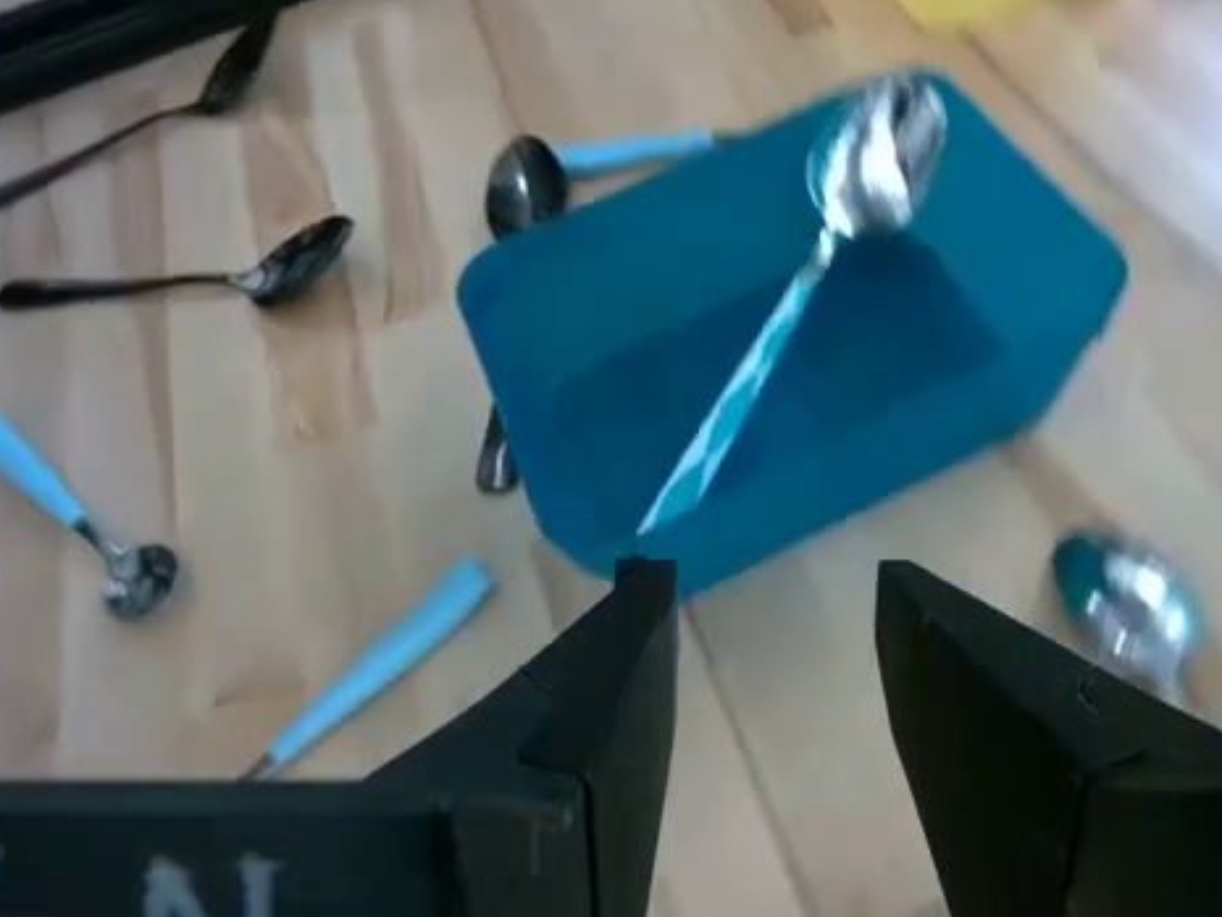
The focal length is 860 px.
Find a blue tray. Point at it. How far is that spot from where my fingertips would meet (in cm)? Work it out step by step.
Where the fingertips would meet: at (797, 609), depth ≈ 10.9 cm
Blue tray: at (618, 298), depth ≈ 32.2 cm
Forward = object depth − fingertip depth = 32.2 − 10.9 = 21.3 cm
Right of the fingertips ≈ -4.6 cm
Down from the fingertips ≈ -8.1 cm
Straight-line distance = √(forward² + right² + down²) = √(21.3² + (-4.6)² + (-8.1)²) = 23.2 cm
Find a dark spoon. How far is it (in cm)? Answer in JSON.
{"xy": [232, 74], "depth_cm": 46.4}
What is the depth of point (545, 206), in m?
0.368
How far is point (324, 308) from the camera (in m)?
0.380
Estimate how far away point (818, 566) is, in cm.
28.4
